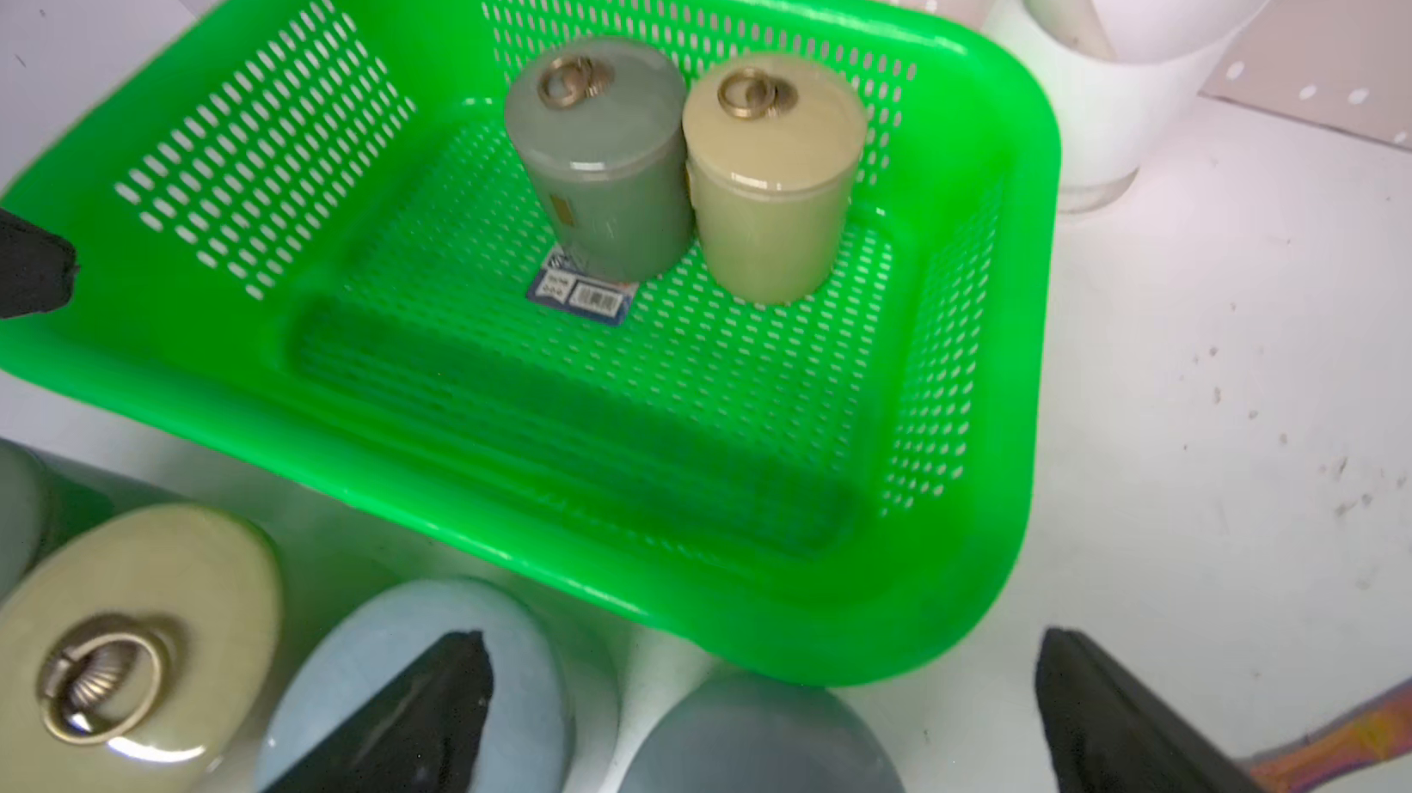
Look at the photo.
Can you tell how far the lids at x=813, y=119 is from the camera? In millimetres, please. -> 245 millimetres
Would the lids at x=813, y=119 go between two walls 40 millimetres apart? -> No
